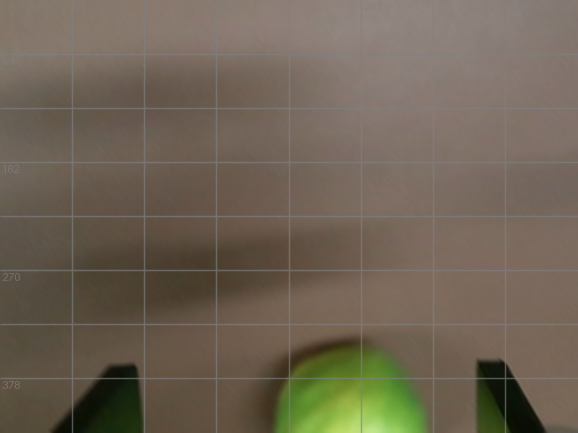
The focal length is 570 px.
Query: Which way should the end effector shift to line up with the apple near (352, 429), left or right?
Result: right
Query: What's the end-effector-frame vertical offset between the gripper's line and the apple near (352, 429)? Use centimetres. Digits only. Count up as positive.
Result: -7.3
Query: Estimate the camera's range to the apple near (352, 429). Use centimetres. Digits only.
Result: 26.2
